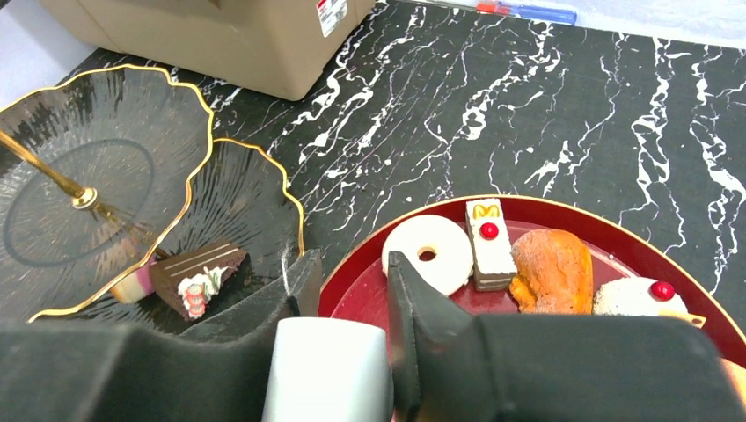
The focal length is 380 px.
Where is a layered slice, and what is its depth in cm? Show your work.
Position in the image: (489, 243)
Endpoints: (484, 199), (498, 289)
Apparent size = sqrt((498 - 484)^2 + (289 - 199)^2) = 91 px
Physical size: about 6.9 cm
Distance = focal length * physical size / apparent size = 380 * 6.9 / 91 = 28.8 cm
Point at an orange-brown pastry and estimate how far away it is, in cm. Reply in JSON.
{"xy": [549, 271], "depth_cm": 27.7}
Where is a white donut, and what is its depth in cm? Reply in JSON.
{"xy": [429, 253], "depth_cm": 30.6}
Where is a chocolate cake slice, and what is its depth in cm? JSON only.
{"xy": [198, 272], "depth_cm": 30.5}
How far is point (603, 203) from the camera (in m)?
0.325
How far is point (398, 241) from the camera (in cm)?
30.2
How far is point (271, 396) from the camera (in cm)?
7.1
